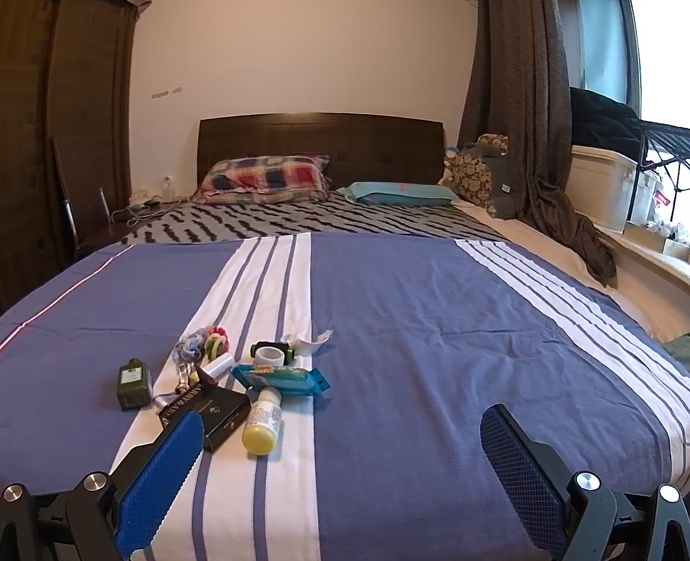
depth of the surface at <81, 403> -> 305 millimeters
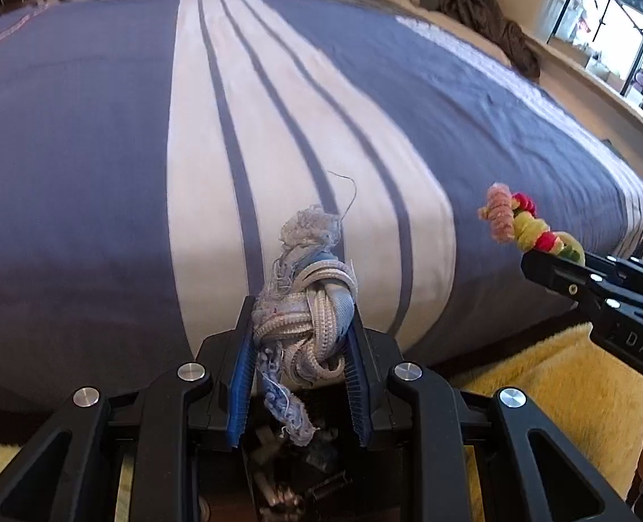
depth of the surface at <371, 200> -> 231 millimeters
